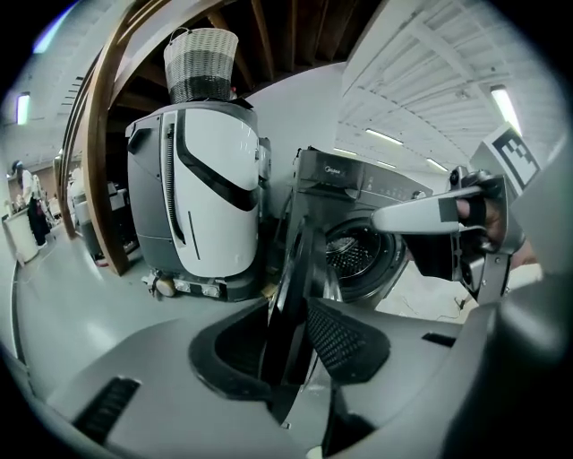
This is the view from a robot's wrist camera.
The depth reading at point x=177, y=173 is 44 cm.
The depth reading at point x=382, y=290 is 60 cm.
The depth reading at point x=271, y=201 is 184 cm.
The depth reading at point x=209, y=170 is 47 cm.
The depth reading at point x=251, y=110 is 55 cm.
